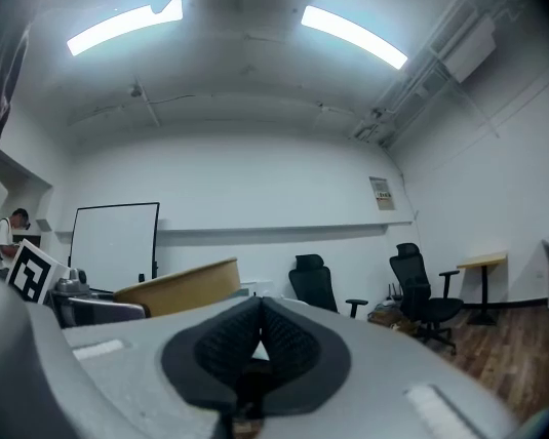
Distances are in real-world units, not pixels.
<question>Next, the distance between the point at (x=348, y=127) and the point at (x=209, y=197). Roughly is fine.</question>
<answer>2.5 m</answer>
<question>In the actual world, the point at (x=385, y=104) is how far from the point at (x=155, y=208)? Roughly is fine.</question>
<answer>3.4 m</answer>
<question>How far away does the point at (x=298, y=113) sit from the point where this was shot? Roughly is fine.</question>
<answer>2.0 m</answer>
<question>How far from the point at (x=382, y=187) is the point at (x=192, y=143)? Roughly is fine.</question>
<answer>2.9 m</answer>
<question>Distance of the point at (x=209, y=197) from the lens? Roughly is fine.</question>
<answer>1.6 m</answer>
